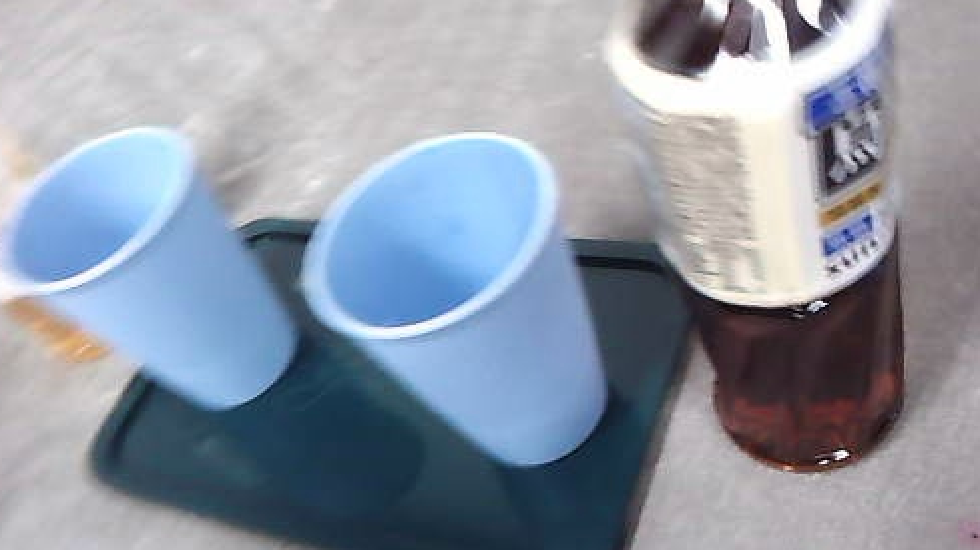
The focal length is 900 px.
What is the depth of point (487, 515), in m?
0.34
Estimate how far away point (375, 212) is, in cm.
30.9
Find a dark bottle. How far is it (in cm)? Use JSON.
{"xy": [771, 180], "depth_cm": 21.0}
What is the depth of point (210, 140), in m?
0.55
